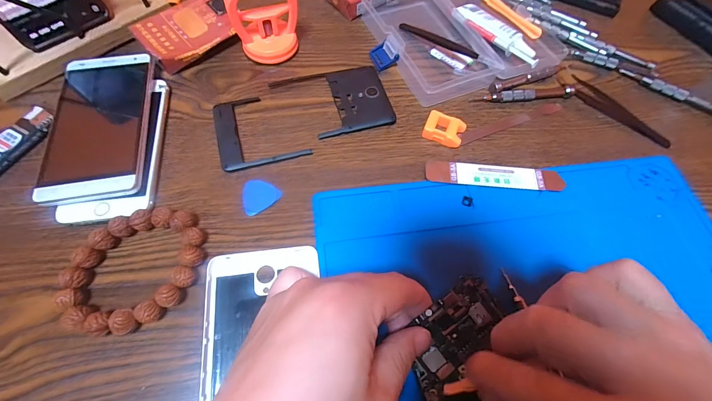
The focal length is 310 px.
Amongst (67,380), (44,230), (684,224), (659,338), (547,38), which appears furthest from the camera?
(547,38)

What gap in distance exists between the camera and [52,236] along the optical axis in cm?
22.8

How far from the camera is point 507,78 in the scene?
315mm

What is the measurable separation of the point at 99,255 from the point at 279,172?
137 mm

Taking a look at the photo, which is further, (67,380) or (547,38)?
(547,38)

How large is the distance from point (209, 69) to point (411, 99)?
0.650 feet

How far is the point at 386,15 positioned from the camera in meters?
0.362

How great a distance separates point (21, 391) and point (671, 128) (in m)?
0.555

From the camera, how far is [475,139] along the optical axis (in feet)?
0.943

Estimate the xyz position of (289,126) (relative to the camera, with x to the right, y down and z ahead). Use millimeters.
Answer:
(-60, -67, 283)

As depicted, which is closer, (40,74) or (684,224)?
(684,224)

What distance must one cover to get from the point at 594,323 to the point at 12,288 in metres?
0.348

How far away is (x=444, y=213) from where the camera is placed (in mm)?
252

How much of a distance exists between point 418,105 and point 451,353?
214 millimetres

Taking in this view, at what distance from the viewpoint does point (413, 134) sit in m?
0.286

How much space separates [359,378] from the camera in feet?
0.422

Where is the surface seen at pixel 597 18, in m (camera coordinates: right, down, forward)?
(0.287, -0.216, 0.373)

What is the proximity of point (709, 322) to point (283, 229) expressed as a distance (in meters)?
0.323

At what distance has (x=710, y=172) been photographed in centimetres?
28.6

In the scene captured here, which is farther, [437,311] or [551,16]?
[551,16]

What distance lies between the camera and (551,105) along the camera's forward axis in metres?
0.308

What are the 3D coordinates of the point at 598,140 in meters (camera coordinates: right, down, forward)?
(0.227, -0.056, 0.295)

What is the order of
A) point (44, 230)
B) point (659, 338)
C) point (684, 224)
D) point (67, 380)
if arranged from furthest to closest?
1. point (684, 224)
2. point (44, 230)
3. point (67, 380)
4. point (659, 338)
